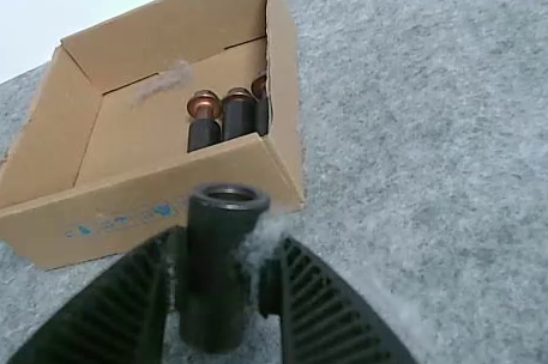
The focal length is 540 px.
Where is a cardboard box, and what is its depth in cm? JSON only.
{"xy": [130, 180], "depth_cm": 22.6}
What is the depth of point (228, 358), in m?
0.207
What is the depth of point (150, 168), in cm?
22.4
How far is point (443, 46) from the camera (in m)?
0.266
